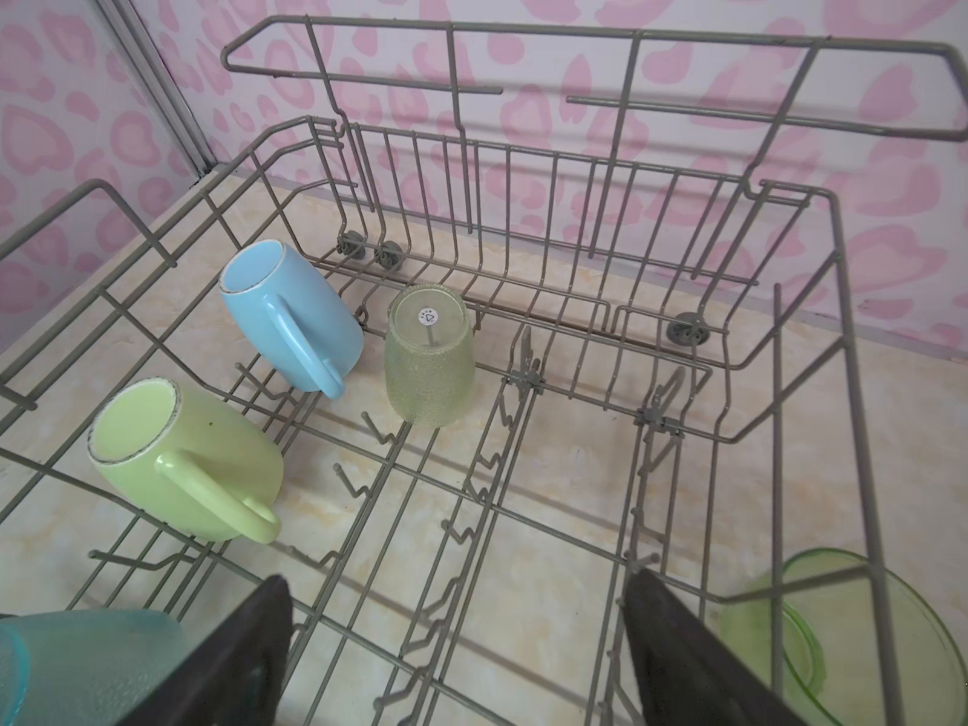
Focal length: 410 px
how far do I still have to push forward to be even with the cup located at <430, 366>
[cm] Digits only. 18.3
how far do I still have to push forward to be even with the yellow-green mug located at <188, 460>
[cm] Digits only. 13.1
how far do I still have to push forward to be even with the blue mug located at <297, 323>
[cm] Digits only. 23.3
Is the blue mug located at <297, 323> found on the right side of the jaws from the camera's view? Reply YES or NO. NO
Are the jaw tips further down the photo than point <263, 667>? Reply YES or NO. NO
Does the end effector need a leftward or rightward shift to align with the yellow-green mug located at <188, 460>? left
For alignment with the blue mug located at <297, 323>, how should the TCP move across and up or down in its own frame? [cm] left 11.7; down 2.6
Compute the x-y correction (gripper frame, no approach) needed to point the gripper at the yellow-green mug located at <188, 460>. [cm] left 15.4; down 6.7
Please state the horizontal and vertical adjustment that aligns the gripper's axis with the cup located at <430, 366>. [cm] left 1.3; down 3.7
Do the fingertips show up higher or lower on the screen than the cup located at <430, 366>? lower
